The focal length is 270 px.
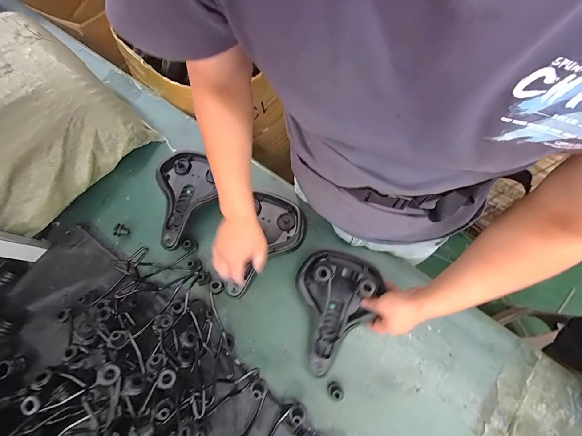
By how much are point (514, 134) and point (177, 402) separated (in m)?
0.64

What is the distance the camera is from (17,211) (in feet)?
1.95

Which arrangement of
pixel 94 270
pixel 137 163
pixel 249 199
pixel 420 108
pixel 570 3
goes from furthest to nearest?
pixel 137 163 > pixel 94 270 > pixel 249 199 > pixel 420 108 > pixel 570 3

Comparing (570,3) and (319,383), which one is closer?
(570,3)

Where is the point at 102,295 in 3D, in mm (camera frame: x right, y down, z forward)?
(-436, 179, 619)

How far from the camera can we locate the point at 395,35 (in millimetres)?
164

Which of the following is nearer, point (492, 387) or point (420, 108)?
point (420, 108)

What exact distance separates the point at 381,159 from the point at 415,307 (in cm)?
28.2

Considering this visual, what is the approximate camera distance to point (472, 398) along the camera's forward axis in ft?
1.77

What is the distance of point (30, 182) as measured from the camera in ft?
1.94

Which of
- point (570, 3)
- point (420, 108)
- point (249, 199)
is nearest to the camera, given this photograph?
point (570, 3)

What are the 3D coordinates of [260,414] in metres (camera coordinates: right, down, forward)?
(-0.061, 0.400, 0.544)

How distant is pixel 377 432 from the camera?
1.754 feet

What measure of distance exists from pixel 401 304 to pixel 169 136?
794 millimetres

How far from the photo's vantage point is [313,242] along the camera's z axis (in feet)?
2.22

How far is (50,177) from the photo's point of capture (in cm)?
61.9

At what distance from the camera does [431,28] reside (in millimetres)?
151

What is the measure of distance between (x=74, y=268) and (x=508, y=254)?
86.2cm

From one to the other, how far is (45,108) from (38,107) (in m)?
0.01

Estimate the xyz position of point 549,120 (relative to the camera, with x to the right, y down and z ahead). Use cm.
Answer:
(16.8, -6.3, 17.4)

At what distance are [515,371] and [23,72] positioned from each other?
1246mm

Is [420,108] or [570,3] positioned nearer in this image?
[570,3]

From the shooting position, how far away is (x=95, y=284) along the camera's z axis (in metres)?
0.64
